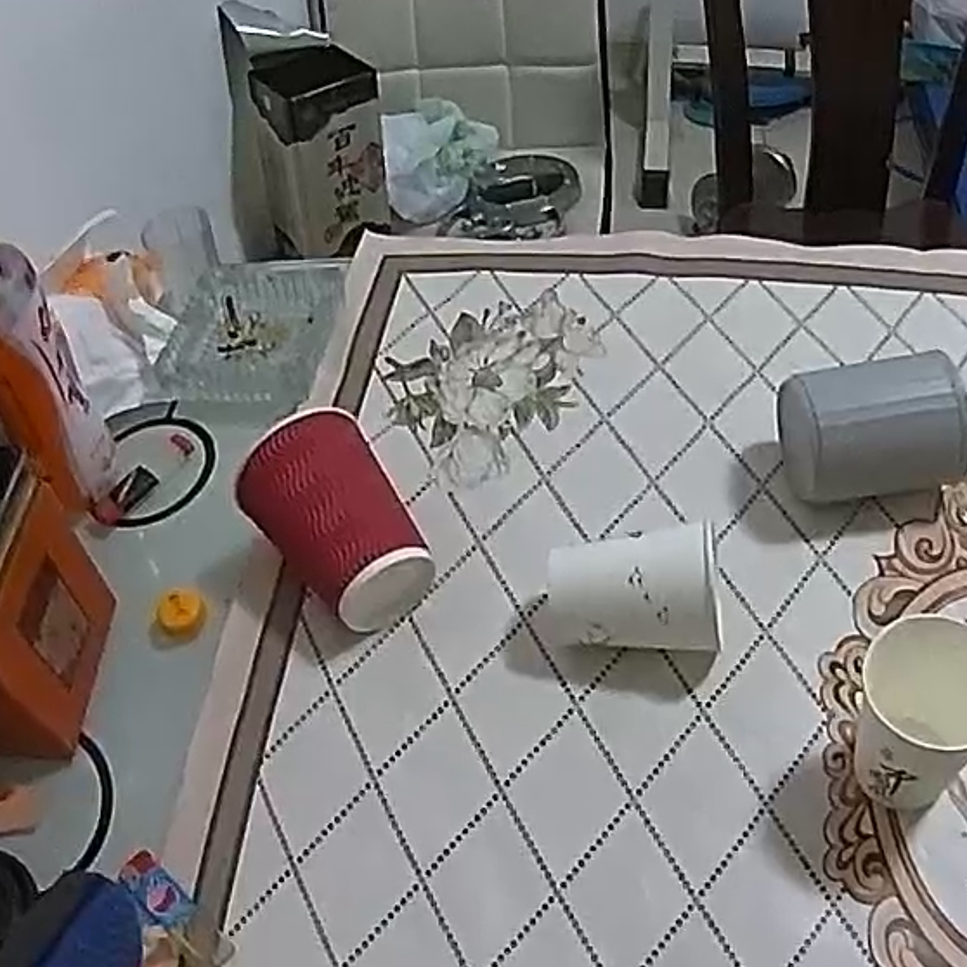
If a scanner bar swept this photo starting at its right side, which would it pass over sooner, the red ribbed cup at x=333, y=517 or the white cup at x=636, y=586?
The white cup.
After a left-right mirror of this image, would the part of the orange box at x=26, y=643 sit in the right or left half?
Right.
If the image were displayed upside down on a monitor, which of the grey cup at x=870, y=427 or the white cup at x=636, y=586 would a viewer see further down the screen?
The grey cup.
